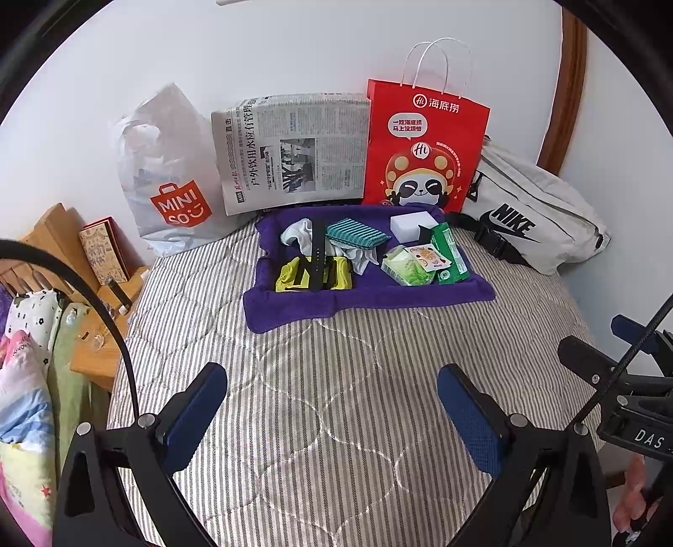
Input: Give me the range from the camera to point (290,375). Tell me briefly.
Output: Point (290,375) sits about 0.307 meters away.
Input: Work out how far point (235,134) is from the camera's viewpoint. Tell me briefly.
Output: 0.356 meters from the camera.
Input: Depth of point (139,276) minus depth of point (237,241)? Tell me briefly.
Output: Around 0.166 meters, I think.
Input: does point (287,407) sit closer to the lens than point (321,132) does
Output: yes
